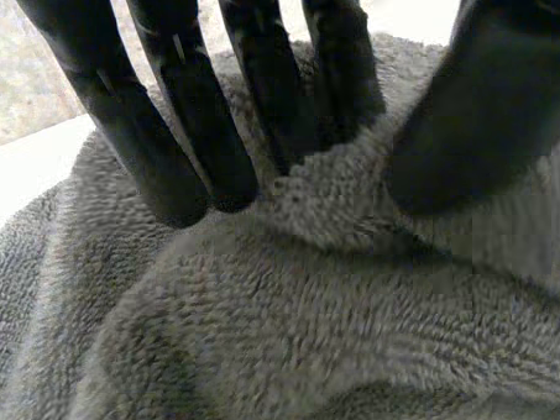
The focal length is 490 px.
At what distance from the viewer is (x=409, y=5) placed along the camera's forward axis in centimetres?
79.6

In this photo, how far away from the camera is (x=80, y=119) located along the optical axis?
66.0cm

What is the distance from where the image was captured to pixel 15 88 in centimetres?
62.6

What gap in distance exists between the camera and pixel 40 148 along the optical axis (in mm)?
592

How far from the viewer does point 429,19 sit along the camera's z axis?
2.310 ft

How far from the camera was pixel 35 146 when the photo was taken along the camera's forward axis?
23.79 inches

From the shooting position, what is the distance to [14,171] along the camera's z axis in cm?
54.4
